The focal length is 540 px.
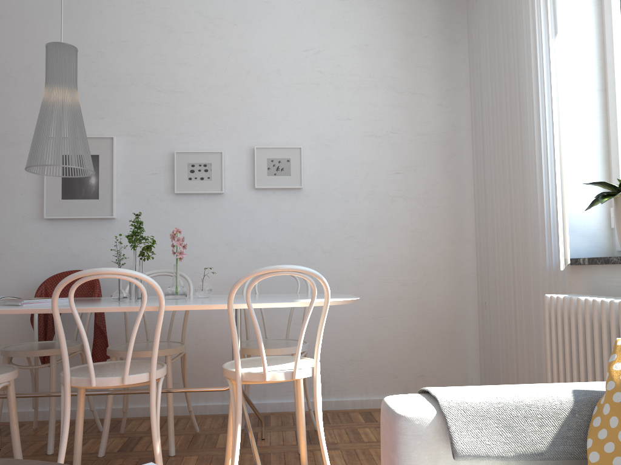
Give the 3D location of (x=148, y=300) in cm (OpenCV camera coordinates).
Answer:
(-76, 27, 253)

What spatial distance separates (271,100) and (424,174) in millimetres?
1131

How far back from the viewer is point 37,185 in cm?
342

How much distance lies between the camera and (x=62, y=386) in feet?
6.71

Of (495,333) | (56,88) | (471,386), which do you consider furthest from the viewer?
(495,333)

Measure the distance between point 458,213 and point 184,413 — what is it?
7.26 feet

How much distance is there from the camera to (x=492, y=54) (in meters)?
3.13

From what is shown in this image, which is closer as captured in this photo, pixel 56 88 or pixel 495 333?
pixel 56 88

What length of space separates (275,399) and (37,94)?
2486 millimetres

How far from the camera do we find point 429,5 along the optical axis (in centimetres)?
368

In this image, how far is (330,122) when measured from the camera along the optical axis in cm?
359

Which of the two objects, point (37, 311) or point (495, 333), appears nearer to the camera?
point (37, 311)

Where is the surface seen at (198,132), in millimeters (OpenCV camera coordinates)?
(-735, -713, 3514)

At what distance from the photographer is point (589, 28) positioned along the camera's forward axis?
2.59 meters

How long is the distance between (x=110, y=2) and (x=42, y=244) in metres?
1.64

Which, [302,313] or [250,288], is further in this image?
[302,313]

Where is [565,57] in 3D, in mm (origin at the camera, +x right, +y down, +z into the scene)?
(1219, -881, 2569)

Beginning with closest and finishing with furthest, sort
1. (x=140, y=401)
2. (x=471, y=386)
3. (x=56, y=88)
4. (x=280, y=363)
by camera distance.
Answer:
(x=471, y=386) → (x=280, y=363) → (x=56, y=88) → (x=140, y=401)

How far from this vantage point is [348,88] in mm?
3607

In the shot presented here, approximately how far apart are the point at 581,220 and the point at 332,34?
6.67ft

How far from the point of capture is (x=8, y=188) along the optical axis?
3404mm

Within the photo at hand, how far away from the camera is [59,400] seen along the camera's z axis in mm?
3355

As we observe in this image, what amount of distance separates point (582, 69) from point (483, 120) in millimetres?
753
